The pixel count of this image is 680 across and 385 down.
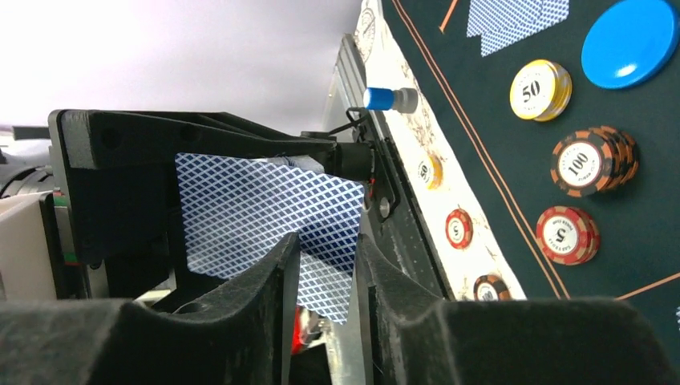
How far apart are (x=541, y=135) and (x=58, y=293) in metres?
0.307

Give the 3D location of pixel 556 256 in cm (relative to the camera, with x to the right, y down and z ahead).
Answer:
(15.1, 4.4, 24.4)

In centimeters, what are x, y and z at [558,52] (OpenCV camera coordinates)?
(15.5, -10.2, 24.7)

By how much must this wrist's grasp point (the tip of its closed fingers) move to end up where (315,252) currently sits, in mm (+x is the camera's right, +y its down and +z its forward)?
(-6, 7, 4)

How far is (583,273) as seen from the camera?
0.235 m

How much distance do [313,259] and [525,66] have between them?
8.62 inches

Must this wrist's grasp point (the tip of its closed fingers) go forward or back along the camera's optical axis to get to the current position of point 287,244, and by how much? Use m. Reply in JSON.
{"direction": "back", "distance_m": 0.024}

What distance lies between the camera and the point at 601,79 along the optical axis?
21.4 cm

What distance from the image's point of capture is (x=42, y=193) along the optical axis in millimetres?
137

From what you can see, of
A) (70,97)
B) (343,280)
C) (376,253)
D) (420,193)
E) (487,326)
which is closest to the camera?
(487,326)

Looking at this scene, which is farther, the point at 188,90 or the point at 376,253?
the point at 188,90

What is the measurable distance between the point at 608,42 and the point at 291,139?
0.659 ft

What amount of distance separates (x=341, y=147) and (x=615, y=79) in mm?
367

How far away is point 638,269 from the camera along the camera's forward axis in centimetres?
20.2

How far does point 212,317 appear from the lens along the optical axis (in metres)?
0.065

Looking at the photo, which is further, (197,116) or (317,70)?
(317,70)

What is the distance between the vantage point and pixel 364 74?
1.980ft

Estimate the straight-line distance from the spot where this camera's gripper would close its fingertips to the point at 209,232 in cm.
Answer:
6.0

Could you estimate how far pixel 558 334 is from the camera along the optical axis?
0.032m

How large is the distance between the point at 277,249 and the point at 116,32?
673 millimetres

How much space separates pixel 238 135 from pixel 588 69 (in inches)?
8.71

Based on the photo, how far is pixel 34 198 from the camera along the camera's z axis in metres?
0.134

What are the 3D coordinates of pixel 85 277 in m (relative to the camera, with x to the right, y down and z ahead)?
(-0.108, 0.035, 0.144)

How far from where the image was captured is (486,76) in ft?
1.042

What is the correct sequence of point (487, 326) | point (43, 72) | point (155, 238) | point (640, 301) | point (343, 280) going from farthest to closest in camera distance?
point (43, 72), point (640, 301), point (155, 238), point (343, 280), point (487, 326)

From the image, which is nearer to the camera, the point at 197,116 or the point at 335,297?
the point at 335,297

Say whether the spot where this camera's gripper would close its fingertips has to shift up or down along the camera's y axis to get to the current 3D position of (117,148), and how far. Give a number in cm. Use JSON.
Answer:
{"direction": "up", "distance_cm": 3.7}
